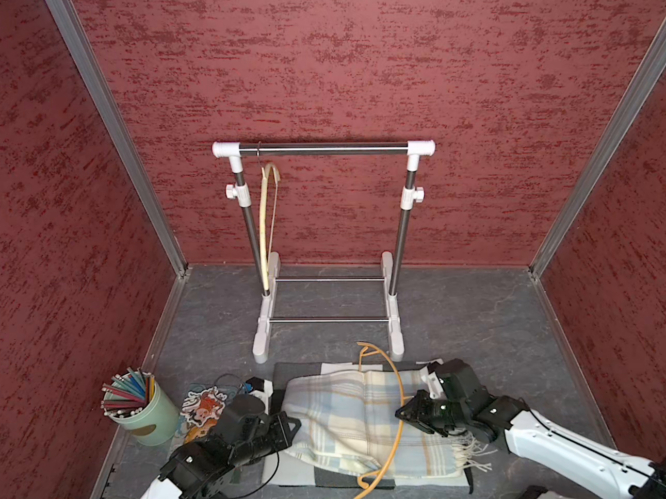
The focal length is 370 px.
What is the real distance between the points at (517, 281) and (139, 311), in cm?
114.2
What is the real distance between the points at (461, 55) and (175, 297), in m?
1.029
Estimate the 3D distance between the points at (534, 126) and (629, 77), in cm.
20.0
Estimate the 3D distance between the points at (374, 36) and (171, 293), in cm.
93.2
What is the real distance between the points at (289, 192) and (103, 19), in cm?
51.4
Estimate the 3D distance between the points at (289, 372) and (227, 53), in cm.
74.5
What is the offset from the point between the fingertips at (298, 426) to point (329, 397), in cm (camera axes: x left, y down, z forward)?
-6.4, -3.8, 8.5
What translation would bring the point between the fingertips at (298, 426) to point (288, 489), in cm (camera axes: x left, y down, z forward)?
2.4, 14.2, 1.5
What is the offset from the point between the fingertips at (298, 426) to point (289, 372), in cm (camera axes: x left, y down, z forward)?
4.5, -7.6, 18.9
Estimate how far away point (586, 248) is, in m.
1.032
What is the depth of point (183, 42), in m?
0.773
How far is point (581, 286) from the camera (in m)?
1.053
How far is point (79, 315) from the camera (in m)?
0.797
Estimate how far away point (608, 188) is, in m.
0.953
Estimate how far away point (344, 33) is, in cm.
75.6
